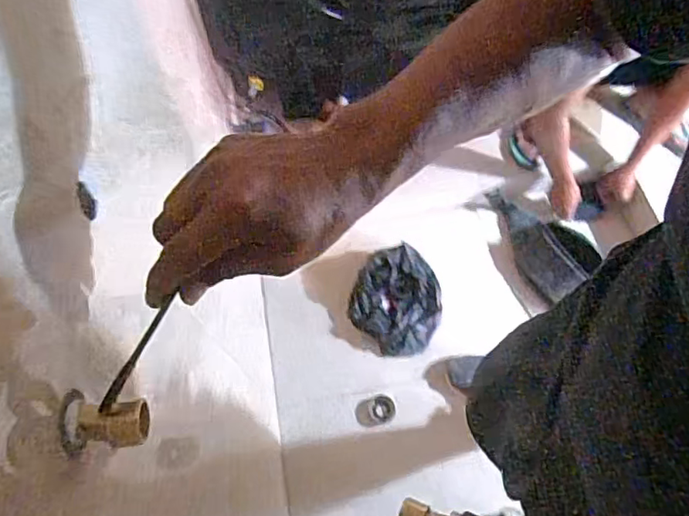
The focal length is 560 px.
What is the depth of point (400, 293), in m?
1.356
